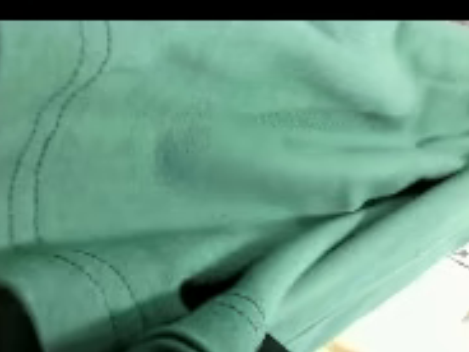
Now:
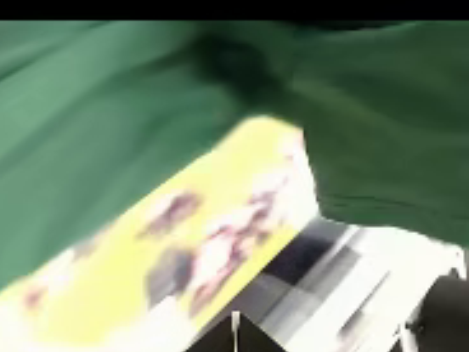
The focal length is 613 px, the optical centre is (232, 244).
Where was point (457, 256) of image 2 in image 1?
out of view
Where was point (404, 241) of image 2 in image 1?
out of view
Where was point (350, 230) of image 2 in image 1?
out of view
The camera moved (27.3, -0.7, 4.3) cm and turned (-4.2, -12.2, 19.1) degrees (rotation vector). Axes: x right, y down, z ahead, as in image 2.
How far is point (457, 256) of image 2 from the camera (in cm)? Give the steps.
Match in image 1: out of view, so can't triangulate
Estimated depth ≈ 72.2 cm
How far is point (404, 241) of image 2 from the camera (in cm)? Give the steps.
Match in image 1: out of view, so can't triangulate
Estimated depth ≈ 65.2 cm
